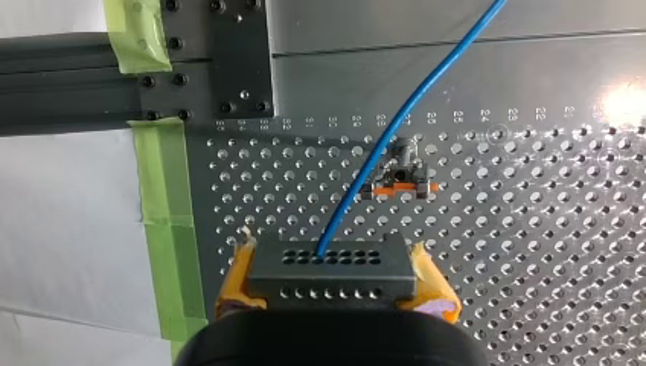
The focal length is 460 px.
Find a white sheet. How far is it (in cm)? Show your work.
Location: (75, 263)
Opposite edges: (68, 135), (80, 320)
Span in the image = √((80 − 68)² + (320 − 135)²) = 185 px
Actual span ≈ 19.3 cm
Depth = focal length × actual span / span in the image = 460 × 19.3 / 185 = 48.0 cm
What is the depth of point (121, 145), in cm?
42.5
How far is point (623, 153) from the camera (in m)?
0.345
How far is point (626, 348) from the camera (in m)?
0.376
